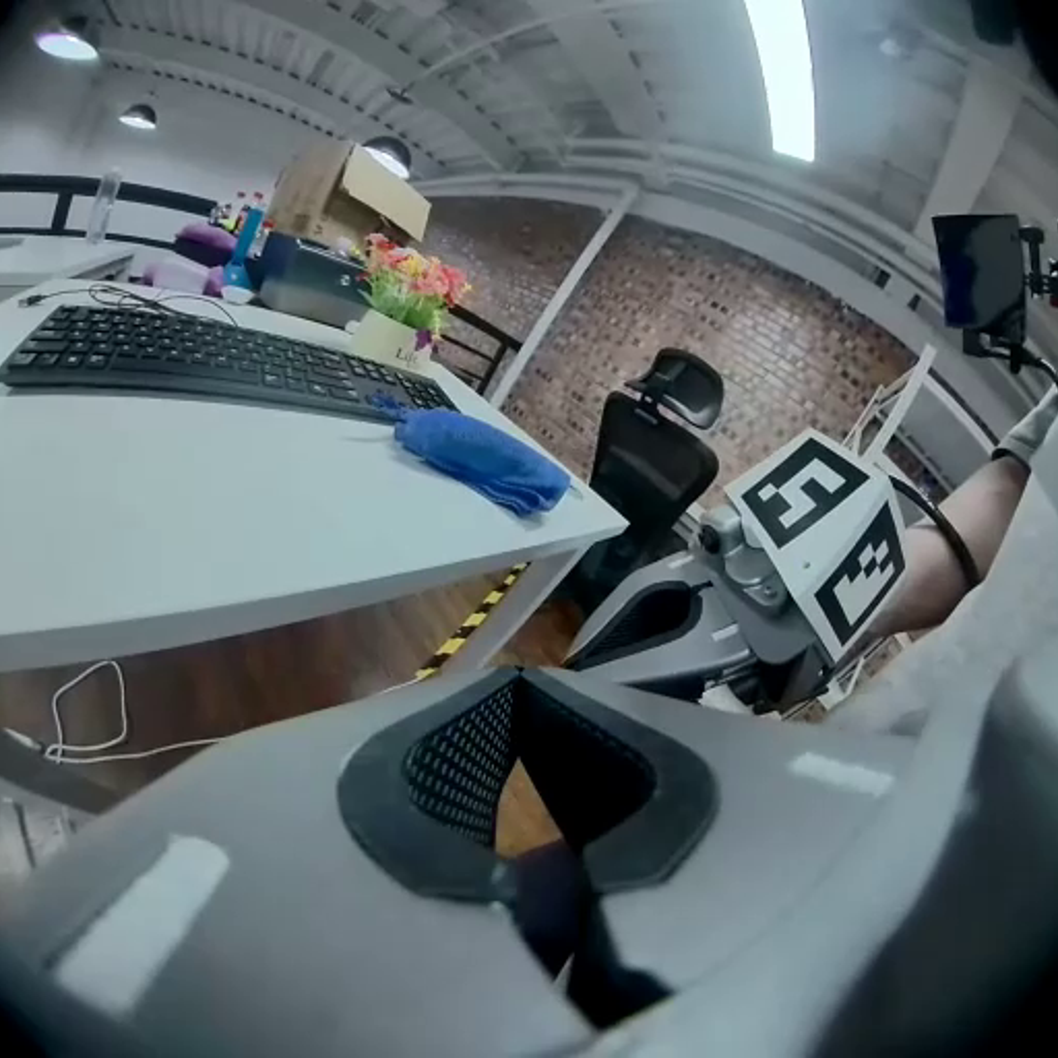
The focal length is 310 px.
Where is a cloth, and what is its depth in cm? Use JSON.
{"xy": [480, 455], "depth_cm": 26.6}
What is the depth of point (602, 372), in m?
2.061
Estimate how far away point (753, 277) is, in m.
1.375
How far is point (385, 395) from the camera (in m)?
0.292
